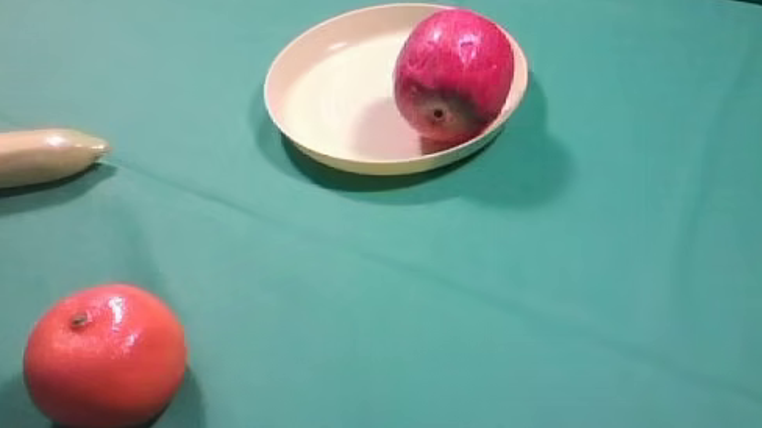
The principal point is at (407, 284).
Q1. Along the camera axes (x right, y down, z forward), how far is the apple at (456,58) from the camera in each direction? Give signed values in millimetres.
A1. (30, -135, 461)

